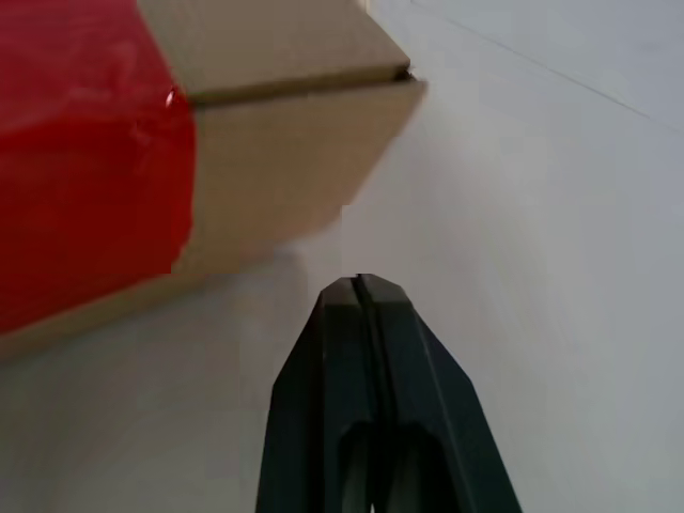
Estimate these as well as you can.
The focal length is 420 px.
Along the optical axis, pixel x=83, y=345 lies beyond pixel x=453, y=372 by thirty-one millimetres.
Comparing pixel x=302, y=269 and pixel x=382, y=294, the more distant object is pixel x=302, y=269.
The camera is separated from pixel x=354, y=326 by sixty-nine millimetres.
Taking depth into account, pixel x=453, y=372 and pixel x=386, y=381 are twelve millimetres apart.
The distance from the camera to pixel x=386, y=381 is sixty-one millimetres.
